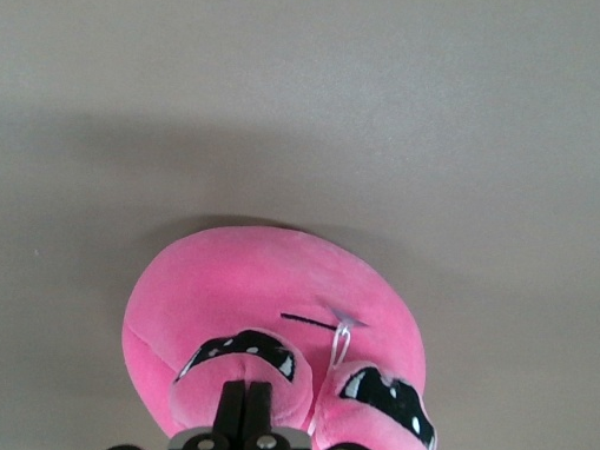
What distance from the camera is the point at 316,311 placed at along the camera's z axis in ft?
0.757

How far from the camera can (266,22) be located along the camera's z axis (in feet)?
0.980

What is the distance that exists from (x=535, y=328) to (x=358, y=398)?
24.5cm

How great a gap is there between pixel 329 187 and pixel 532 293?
17.4 centimetres

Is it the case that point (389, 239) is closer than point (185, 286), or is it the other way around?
point (185, 286)

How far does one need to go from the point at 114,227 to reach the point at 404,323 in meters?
0.212

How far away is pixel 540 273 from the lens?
1.133 feet

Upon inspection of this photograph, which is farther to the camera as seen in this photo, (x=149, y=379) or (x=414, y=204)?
(x=414, y=204)

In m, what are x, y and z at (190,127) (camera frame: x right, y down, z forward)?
(-0.075, -0.067, 0.312)

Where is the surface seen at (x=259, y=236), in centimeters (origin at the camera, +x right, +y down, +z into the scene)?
(-2.4, 0.7, 27.6)

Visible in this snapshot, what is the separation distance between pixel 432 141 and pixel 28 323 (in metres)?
0.329

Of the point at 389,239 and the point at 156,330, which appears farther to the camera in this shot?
the point at 389,239

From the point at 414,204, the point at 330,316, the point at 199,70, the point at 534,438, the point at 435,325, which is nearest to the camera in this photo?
the point at 330,316

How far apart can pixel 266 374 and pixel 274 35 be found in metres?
0.228

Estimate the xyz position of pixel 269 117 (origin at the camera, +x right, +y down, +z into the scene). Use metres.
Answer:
(-0.021, -0.073, 0.312)

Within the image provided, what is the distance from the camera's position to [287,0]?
296 millimetres

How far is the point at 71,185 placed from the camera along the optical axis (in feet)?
1.040

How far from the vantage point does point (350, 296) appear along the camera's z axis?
0.250 m

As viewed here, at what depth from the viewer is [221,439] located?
0.116 metres

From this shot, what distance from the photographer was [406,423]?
0.548 feet

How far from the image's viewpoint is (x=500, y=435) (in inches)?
14.83

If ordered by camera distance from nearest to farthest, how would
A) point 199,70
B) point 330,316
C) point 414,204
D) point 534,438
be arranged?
point 330,316 < point 199,70 < point 414,204 < point 534,438

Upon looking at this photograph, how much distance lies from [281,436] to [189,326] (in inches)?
4.78
